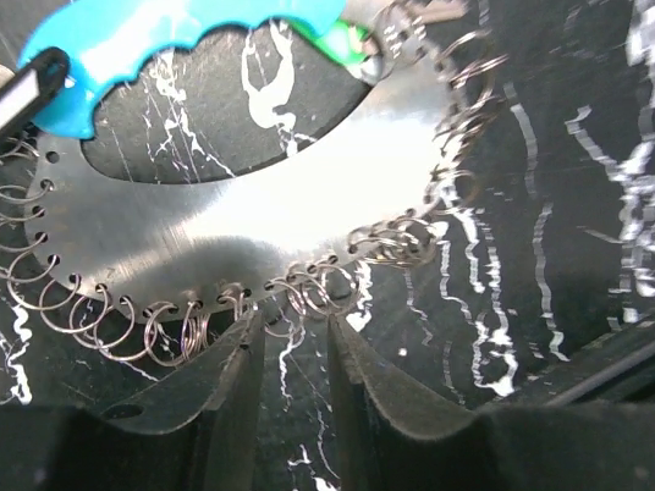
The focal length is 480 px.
1. Would the blue grip be left of centre in a horizontally flipped copy of this image?
no
2. To push the silver plate near 155,242 out of the shot without it ever being centred, should the camera turn left or right?
right
3. Would the centre of the photo get closer to the silver plate near 155,242 if the silver plate near 155,242 were nudged slightly leftward?
no
4. Which direction, left or right, would a camera pan that heads away from the blue grip?
right
